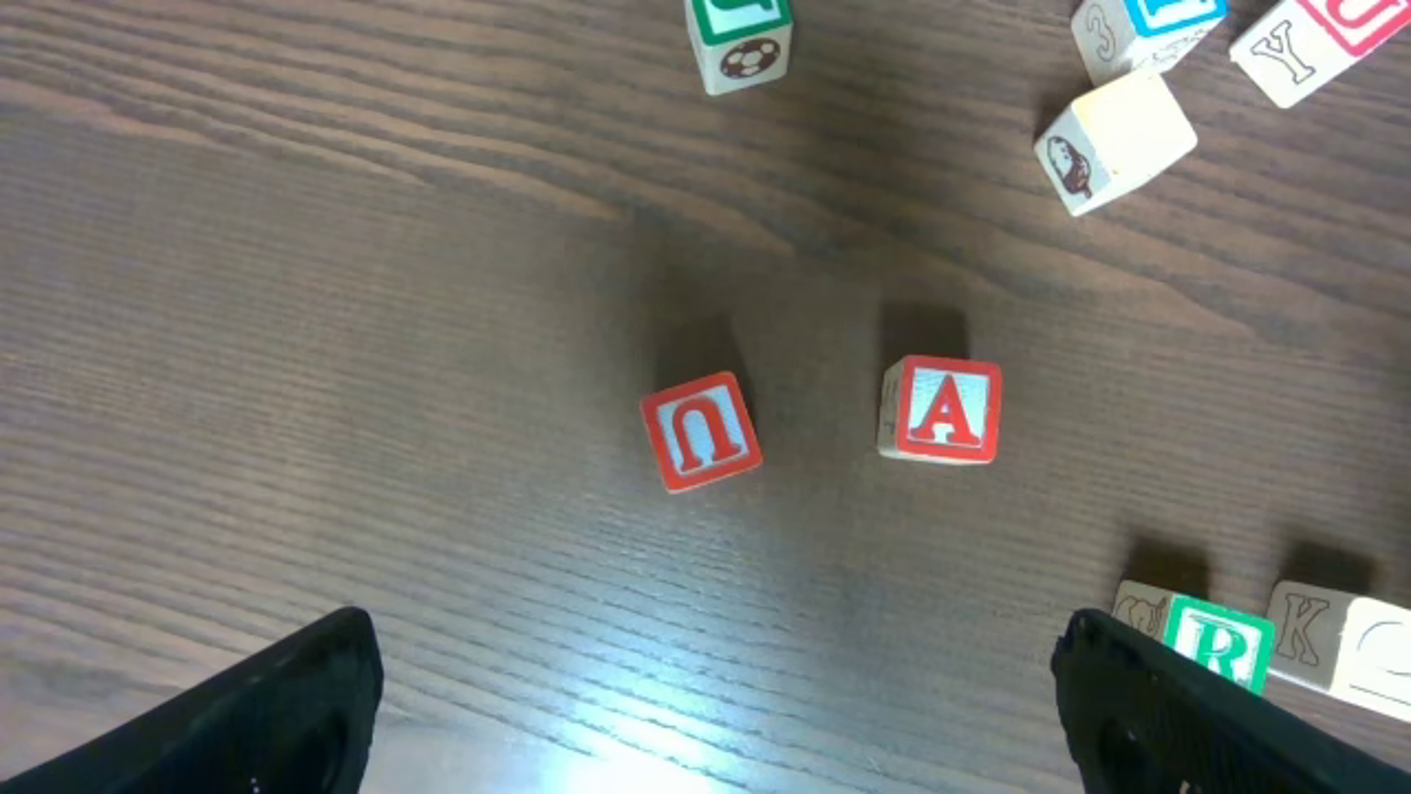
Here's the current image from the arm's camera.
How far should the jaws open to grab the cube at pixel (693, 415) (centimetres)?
3.0 centimeters.
